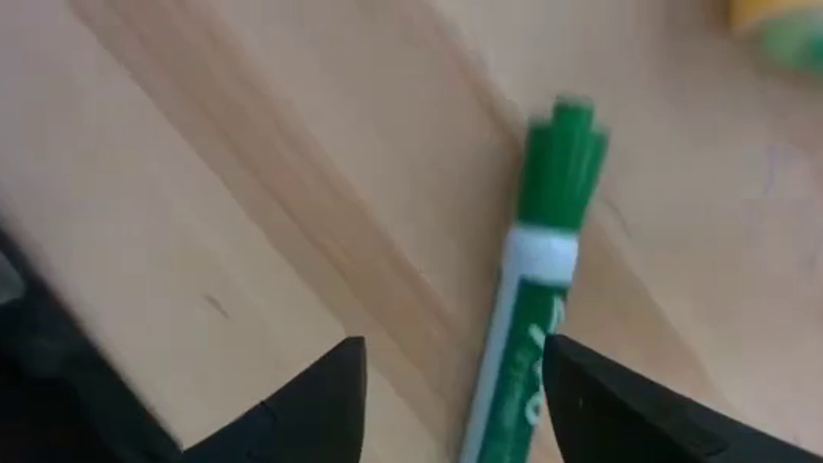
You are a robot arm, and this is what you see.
- from the fingertips, is the green cap near (566, 146) under 0.02 meters away
(Y/N)
= N
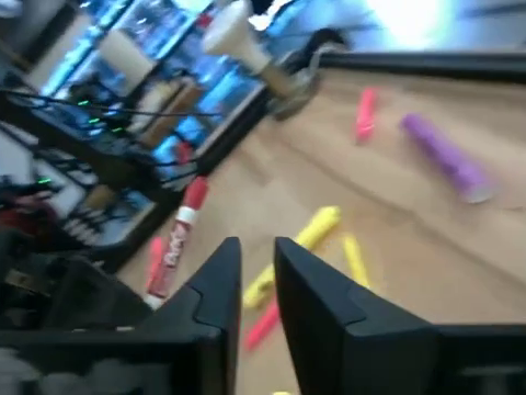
- from the fingertips, is the purple marker near (466, 175) under 0.3 meters away
(Y/N)
= Y
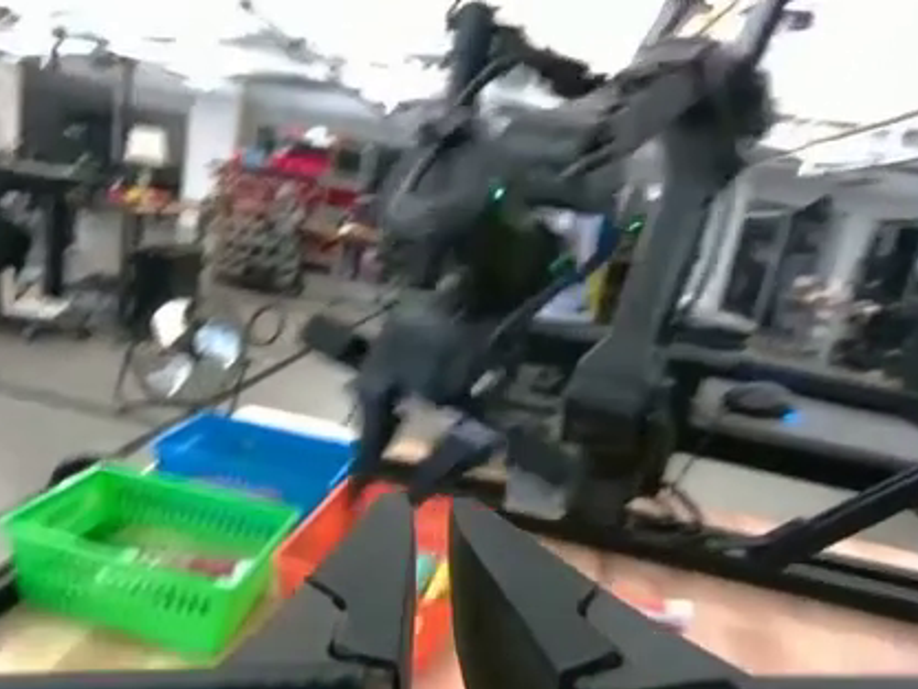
- from the fingertips, is the green bin near (117, 507) under 0.23 meters away
(Y/N)
= N
